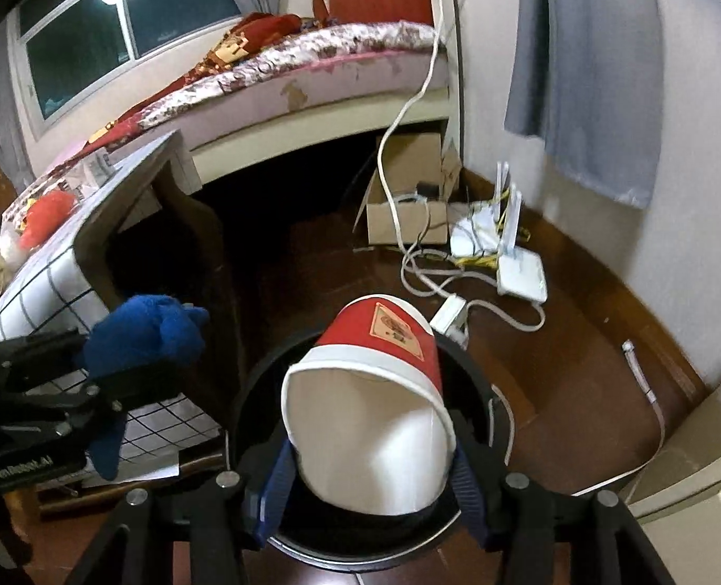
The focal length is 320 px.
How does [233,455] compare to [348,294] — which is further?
[348,294]

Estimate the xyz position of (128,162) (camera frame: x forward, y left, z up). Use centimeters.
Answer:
(39.2, 37.1, 22.4)

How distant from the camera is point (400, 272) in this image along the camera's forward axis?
0.739 meters

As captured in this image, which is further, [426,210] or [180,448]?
[426,210]

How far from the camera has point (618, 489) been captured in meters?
0.311

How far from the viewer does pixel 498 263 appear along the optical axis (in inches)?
25.09

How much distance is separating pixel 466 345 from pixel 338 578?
1.439 feet

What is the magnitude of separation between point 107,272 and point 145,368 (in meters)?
0.144

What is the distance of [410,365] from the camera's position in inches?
3.59

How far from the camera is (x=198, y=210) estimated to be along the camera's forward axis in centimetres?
63.3

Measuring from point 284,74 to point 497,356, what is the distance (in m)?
0.759

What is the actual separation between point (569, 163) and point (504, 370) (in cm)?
36.4

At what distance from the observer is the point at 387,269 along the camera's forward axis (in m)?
0.753

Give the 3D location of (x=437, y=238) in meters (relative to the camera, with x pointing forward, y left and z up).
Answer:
(0.760, -0.185, 0.133)

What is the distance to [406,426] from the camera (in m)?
0.088

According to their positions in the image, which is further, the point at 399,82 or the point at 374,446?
the point at 399,82

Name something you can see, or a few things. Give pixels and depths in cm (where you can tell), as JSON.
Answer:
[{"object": "dark wood floor", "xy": [551, 349], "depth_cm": 52.6}, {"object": "window", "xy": [121, 29]}]

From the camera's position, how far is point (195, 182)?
0.622 metres
